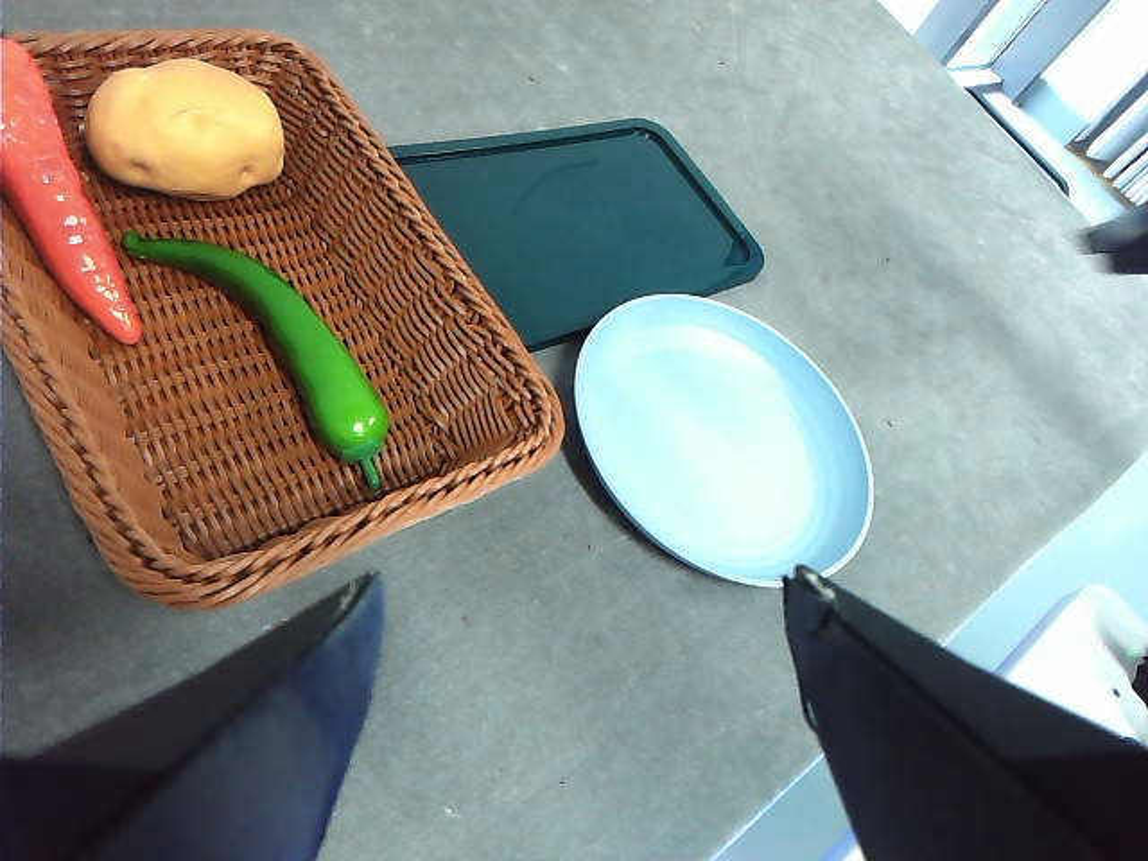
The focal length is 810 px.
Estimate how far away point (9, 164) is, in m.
0.348
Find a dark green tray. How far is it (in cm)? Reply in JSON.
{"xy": [574, 216], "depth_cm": 55.4}
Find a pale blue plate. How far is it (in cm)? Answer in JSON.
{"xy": [721, 440], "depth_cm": 50.1}
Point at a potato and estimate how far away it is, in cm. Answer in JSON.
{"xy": [185, 126], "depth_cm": 39.4}
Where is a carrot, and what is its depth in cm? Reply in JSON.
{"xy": [58, 200], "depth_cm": 35.4}
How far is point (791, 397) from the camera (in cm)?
54.1
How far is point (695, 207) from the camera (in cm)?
61.4
